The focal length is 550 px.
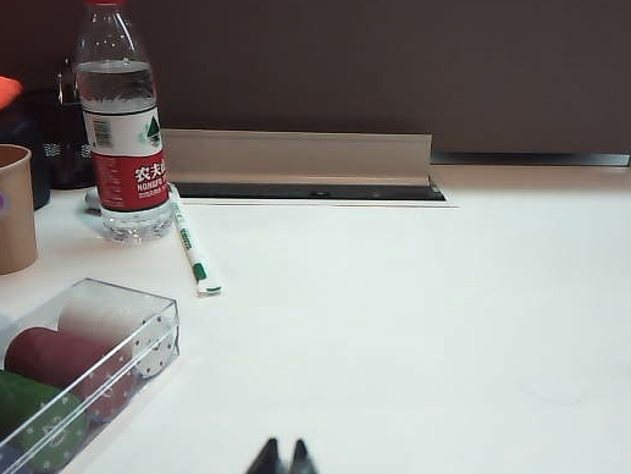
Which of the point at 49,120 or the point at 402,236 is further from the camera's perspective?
the point at 49,120

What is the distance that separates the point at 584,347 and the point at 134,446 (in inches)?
12.31

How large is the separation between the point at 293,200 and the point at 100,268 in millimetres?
238

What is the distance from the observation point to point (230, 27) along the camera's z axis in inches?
26.06

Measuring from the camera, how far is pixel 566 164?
0.807 metres

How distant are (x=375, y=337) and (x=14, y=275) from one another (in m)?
0.312

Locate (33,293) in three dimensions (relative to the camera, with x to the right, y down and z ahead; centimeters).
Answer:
(-22.6, 4.6, 45.7)

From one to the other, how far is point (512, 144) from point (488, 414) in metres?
0.506

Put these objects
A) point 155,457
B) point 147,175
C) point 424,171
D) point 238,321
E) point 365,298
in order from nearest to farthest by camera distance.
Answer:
point 155,457 → point 238,321 → point 365,298 → point 147,175 → point 424,171

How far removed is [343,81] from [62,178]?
0.359 metres

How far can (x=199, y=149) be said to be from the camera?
717 mm

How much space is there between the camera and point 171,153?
28.31 inches

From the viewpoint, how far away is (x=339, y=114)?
0.722 meters

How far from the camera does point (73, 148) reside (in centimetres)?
66.5

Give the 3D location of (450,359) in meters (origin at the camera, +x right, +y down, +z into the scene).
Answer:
(0.095, 0.086, 0.385)

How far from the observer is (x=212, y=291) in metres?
0.461

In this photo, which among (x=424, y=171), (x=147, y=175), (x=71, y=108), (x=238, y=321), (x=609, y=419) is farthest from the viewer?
(x=424, y=171)

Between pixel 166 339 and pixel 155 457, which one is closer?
pixel 155 457

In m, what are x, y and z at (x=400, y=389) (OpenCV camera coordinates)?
(0.056, 0.099, 0.358)

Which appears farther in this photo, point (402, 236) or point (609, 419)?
point (402, 236)

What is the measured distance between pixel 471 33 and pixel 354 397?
0.504 m

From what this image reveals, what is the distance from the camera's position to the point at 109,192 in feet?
1.698

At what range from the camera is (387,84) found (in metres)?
0.704
